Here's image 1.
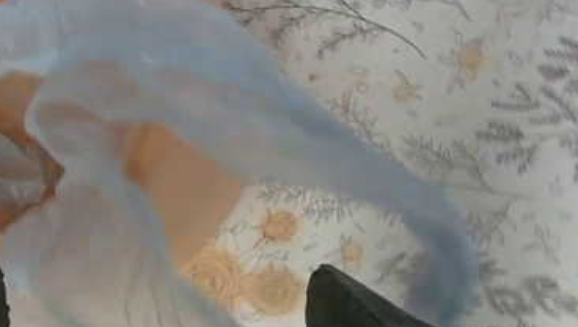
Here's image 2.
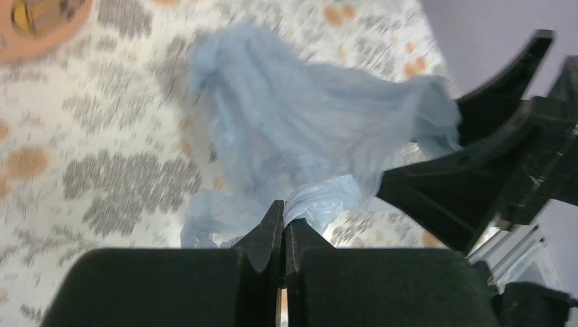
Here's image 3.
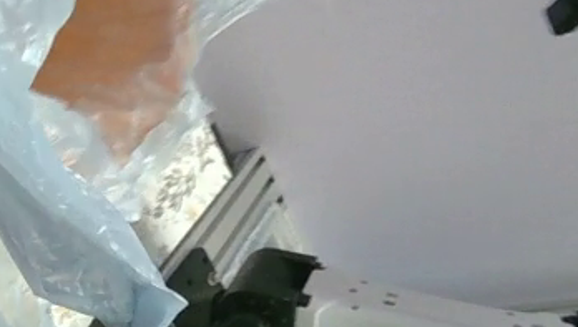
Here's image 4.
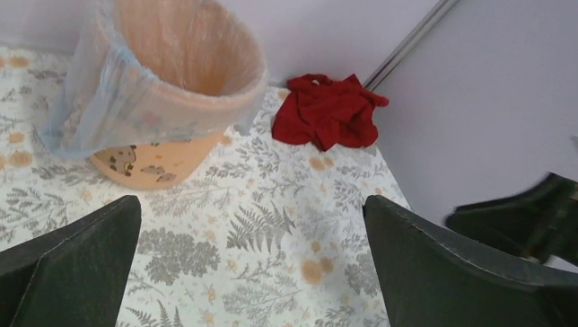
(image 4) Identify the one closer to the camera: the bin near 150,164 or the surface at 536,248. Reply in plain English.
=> The surface at 536,248 is in front.
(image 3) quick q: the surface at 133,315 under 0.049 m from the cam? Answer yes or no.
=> No.
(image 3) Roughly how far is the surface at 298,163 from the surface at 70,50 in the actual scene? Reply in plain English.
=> That's roughly 0.612 m.
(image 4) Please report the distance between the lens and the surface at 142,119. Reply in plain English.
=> I'd say 0.443 m.
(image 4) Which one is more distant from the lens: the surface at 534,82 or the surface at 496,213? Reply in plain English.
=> The surface at 534,82, it's more distant.
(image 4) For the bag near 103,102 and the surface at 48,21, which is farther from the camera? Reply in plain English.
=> The more distant is the surface at 48,21.
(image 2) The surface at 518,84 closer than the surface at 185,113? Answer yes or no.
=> Yes.
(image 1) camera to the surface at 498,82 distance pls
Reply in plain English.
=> Estimated at 0.415 m.
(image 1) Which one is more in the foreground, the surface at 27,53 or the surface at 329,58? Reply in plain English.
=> I'd say the surface at 27,53.
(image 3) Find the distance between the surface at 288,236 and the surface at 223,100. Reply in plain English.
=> Approximately 0.192 m.
